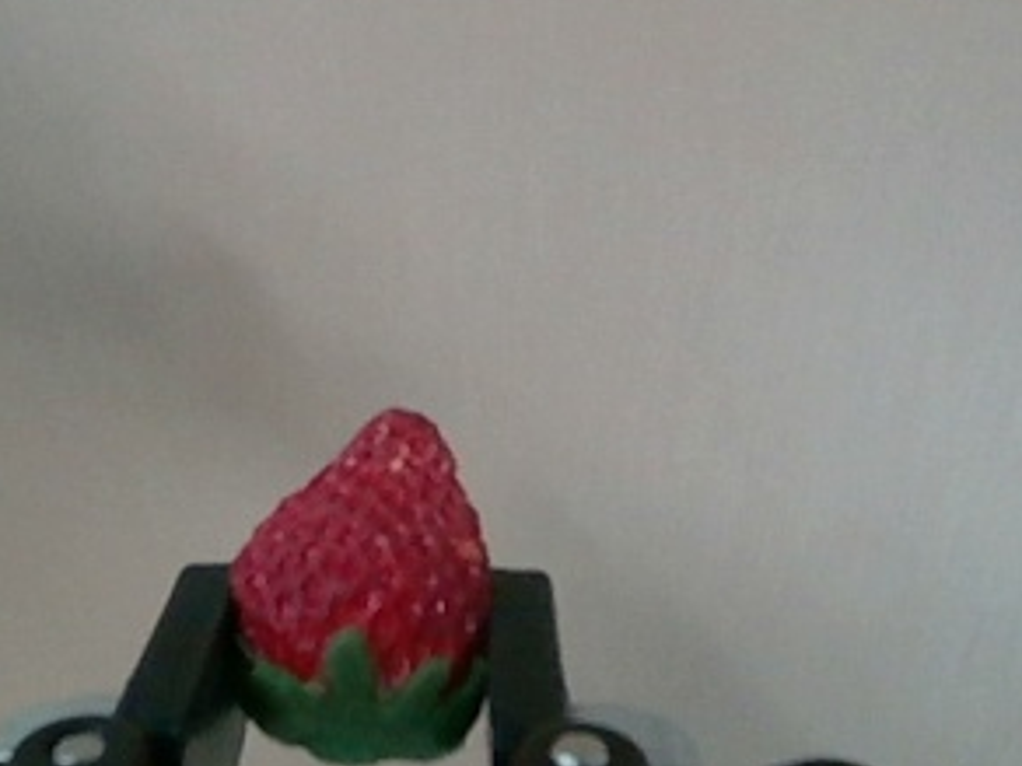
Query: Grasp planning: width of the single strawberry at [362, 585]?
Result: I'd say 1.1in.
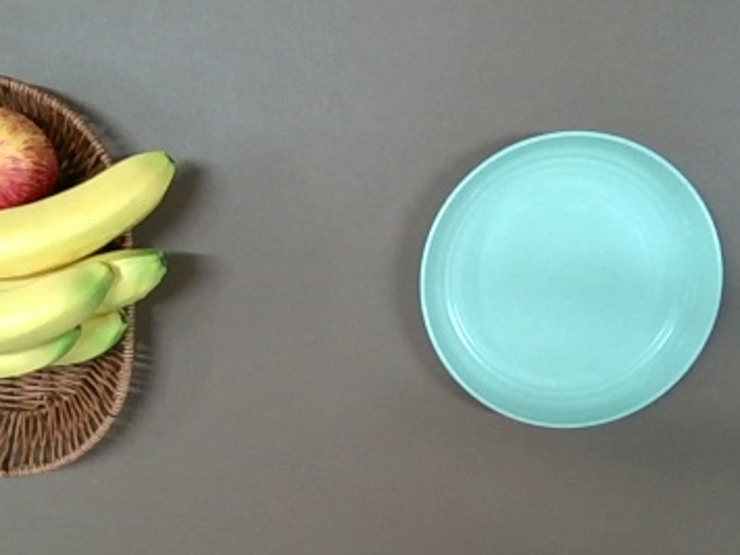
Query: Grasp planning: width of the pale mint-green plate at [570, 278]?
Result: I'd say 7.9in.
